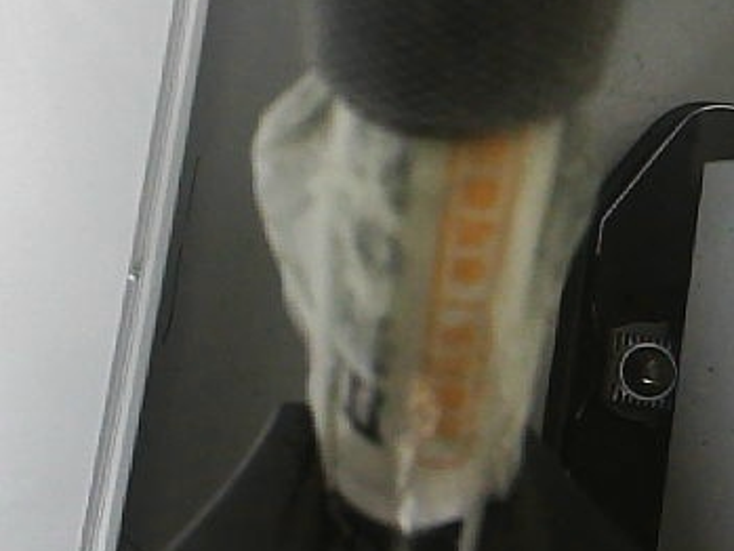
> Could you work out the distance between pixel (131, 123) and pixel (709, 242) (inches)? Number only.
22.6
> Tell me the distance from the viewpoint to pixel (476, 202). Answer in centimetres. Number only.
6.7
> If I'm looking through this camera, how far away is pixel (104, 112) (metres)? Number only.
0.393
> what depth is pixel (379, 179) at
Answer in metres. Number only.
0.067
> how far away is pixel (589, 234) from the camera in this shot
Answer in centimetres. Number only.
99.4
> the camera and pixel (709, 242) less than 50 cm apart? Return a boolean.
false
